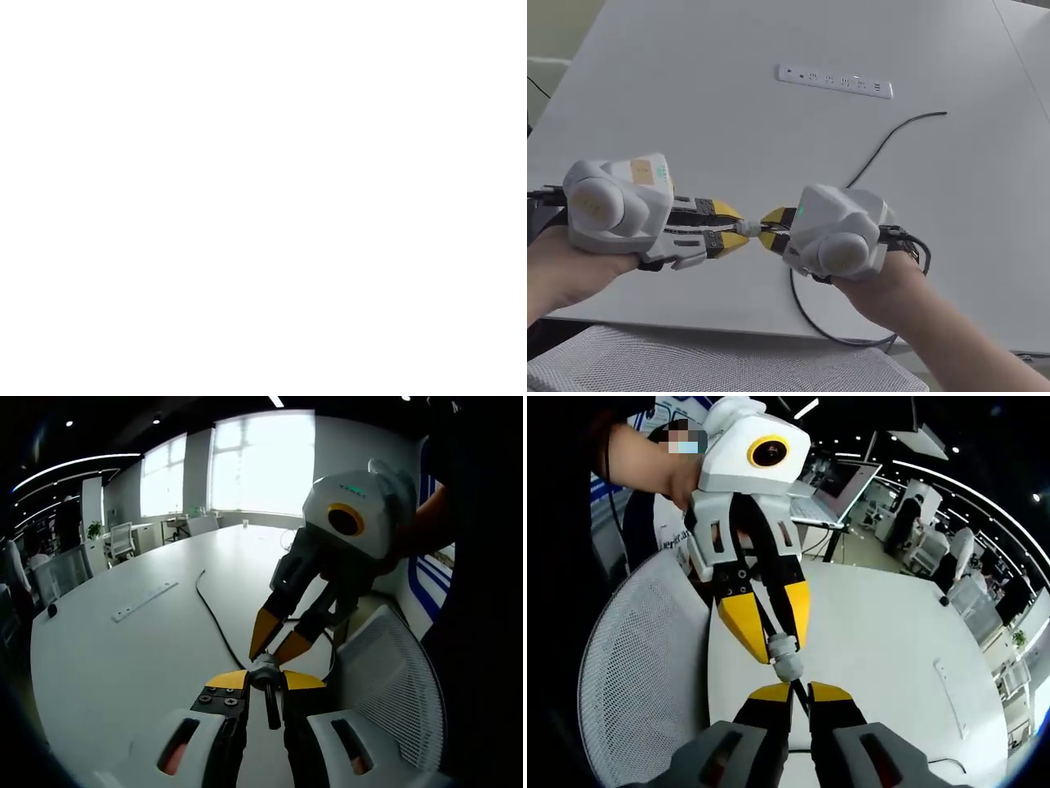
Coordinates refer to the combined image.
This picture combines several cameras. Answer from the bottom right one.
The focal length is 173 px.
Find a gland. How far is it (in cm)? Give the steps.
Location: (782, 658)
Opposite edges: (778, 633), (792, 681)
Apparent size = √((792 − 778)² + (681 − 633)²) = 50 px
Physical size ≈ 3.2 cm
Depth = focal length × physical size ÷ apparent size = 173 × 3.2 ÷ 50 = 11.1 cm
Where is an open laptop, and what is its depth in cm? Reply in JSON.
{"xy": [843, 490], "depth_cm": 48.2}
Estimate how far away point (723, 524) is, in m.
0.103
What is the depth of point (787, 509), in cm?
13.8
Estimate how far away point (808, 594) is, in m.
0.126
